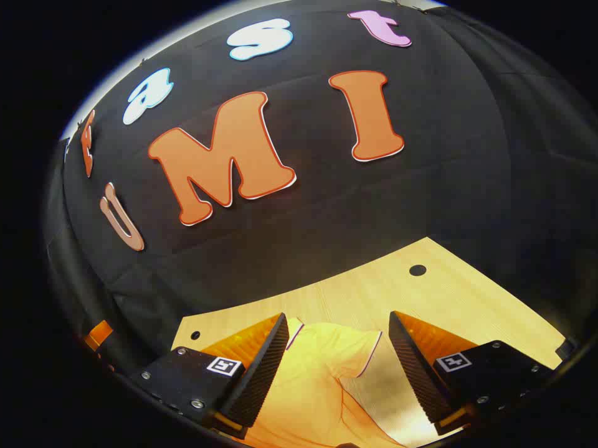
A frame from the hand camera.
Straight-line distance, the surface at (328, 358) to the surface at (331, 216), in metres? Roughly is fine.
Roughly 0.41 m.
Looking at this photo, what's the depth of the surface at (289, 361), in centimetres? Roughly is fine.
The surface at (289, 361) sits about 37 cm away.
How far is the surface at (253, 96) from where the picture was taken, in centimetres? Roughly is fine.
38 cm or so.
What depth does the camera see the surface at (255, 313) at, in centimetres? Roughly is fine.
The camera is 61 cm from the surface at (255, 313).
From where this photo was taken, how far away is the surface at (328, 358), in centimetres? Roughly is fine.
About 35 cm from the camera.
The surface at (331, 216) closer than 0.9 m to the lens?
Yes
